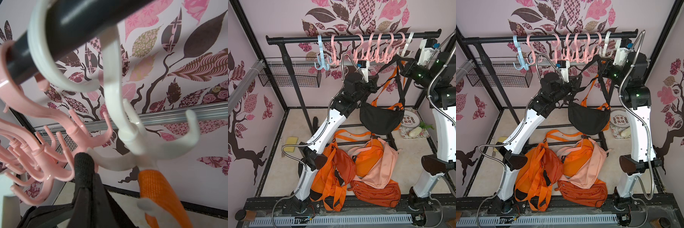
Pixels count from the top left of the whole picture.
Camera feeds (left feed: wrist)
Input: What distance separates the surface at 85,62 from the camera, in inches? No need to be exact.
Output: That's 17 in.
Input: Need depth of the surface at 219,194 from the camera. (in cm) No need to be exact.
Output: Somewhere near 57 cm.
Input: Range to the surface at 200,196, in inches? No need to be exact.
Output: I'd estimate 24 in.
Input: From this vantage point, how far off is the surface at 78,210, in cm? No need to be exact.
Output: Its depth is about 6 cm.
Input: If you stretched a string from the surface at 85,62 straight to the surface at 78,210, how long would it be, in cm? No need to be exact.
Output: They're about 42 cm apart.
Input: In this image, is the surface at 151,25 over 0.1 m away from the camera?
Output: yes
